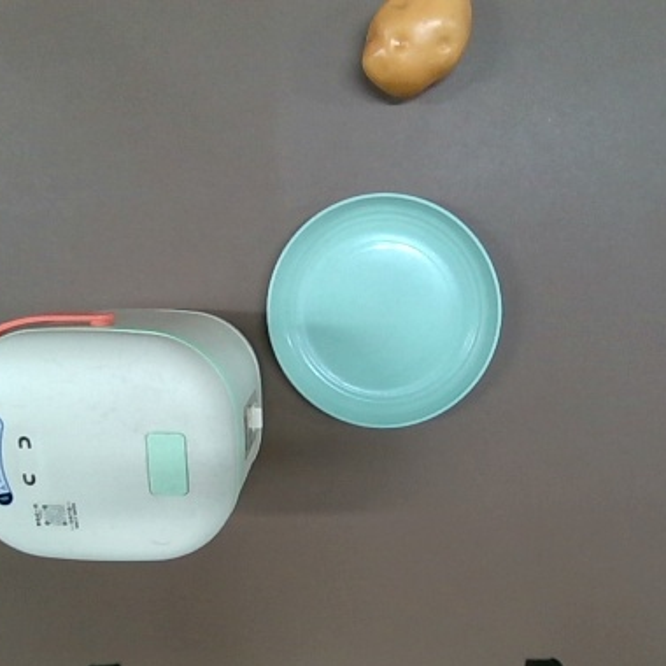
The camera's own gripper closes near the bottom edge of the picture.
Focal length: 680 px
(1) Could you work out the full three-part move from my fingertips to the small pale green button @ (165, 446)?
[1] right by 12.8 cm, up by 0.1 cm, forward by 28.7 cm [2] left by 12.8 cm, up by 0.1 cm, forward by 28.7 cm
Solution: [2] left by 12.8 cm, up by 0.1 cm, forward by 28.7 cm
